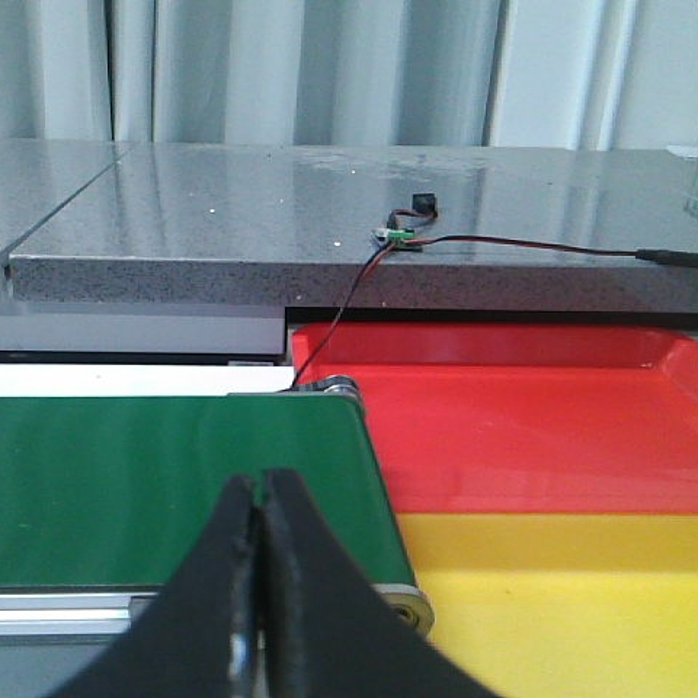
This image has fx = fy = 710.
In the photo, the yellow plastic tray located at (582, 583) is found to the right of the gripper.
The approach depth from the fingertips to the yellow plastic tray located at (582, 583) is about 204 mm.
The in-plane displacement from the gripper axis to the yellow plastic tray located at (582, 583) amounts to 161 mm to the right and 179 mm down.
